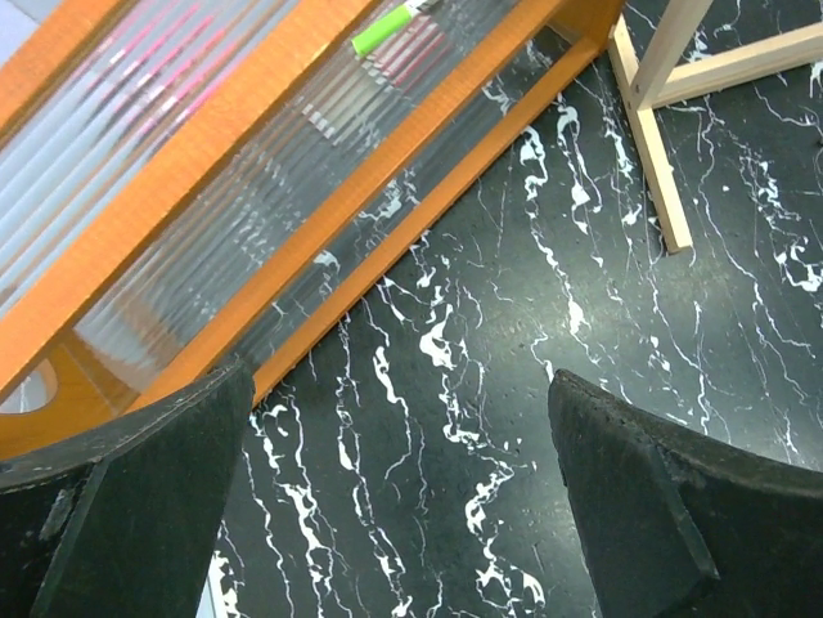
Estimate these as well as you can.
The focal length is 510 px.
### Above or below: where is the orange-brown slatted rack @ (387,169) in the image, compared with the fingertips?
above

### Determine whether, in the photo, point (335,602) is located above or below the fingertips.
below

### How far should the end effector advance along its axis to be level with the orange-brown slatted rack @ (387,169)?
around 19 centimetres

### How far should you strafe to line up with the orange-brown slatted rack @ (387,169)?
left by 1 centimetre

